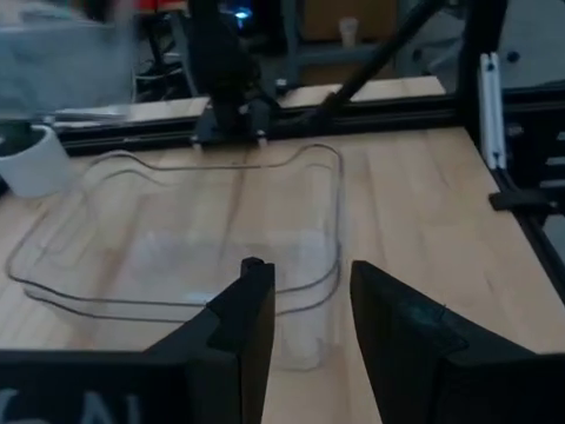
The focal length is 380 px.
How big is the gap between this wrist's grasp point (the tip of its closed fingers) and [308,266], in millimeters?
308

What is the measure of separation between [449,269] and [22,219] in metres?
0.57

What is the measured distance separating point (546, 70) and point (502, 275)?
285.1 centimetres

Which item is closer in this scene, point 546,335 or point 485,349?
point 485,349

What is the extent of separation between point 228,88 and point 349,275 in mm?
347

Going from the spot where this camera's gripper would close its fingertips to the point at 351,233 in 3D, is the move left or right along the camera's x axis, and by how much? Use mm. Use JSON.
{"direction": "right", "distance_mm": 69}

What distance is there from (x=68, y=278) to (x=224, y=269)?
0.616 ft

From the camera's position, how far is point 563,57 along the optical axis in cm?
265.5

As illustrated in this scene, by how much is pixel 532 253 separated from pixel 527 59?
2965mm

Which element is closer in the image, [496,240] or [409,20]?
[496,240]

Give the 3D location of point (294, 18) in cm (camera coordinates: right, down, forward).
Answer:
(7.0, -110.4, 217.3)

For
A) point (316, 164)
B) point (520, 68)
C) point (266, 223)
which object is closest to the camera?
point (266, 223)

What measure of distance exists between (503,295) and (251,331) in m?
0.37

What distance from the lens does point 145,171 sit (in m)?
0.60

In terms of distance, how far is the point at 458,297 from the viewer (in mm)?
363

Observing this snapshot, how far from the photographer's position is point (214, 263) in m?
0.44

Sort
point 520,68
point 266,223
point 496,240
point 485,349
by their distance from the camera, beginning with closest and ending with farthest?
1. point 485,349
2. point 496,240
3. point 266,223
4. point 520,68

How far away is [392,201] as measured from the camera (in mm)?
475

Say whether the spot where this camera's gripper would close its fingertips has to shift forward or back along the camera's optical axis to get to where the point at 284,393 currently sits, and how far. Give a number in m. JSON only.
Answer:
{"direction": "forward", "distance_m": 0.207}

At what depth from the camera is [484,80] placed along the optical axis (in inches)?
20.01

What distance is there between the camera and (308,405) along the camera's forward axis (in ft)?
1.00

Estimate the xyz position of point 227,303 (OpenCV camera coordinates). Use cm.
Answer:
(-1.1, 1.8, 7.6)

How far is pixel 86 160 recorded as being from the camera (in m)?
0.65

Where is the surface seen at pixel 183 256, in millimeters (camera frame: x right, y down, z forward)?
(-118, 52, 451)

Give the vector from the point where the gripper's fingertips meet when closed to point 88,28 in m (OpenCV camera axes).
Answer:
(-0.144, -0.146, 0.152)

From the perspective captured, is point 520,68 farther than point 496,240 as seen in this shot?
Yes

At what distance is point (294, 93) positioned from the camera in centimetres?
73.5
